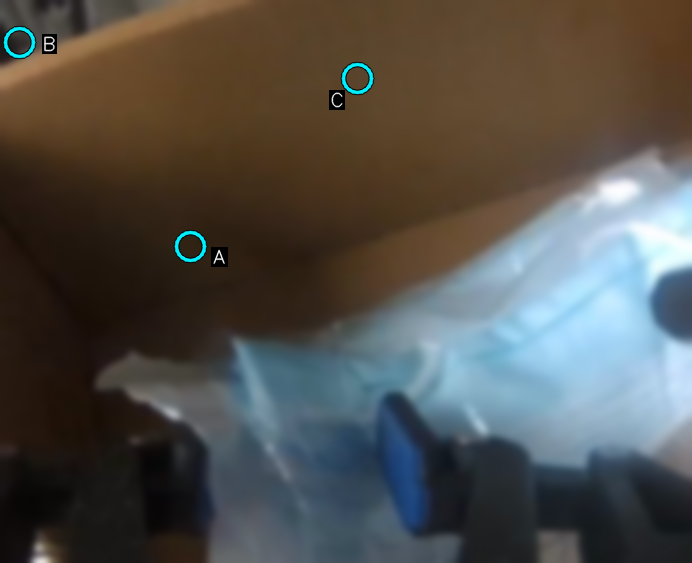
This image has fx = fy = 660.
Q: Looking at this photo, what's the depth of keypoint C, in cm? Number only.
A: 19.2
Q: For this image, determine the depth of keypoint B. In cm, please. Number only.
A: 78.4
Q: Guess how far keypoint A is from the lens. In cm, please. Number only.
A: 22.6
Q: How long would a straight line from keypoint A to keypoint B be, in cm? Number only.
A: 75.0
